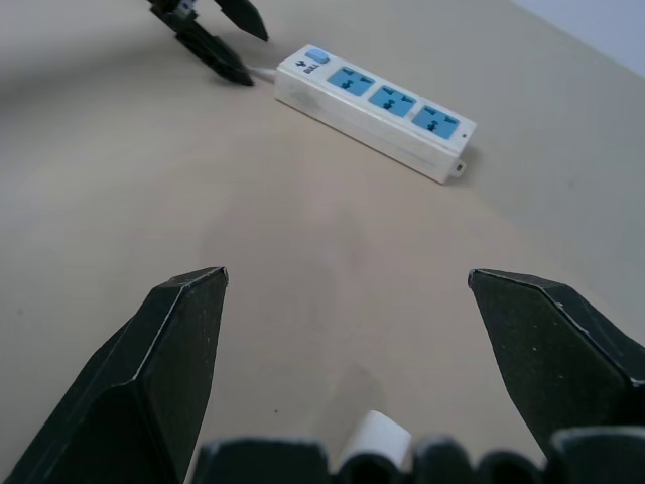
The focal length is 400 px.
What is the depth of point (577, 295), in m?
0.072
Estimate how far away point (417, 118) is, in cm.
32.5
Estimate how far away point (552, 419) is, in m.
0.071
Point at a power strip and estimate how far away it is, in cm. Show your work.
Location: (404, 125)
Endpoints: (280, 64), (461, 154)
Size in pixels = sqrt((461 - 280)^2 + (154 - 64)^2) = 202 px
Physical size ≈ 16.9 cm
Depth = focal length * physical size / size in pixels = 400 * 16.9 / 202 = 33.5 cm
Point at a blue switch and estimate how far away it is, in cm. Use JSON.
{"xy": [316, 54], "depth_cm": 36.0}
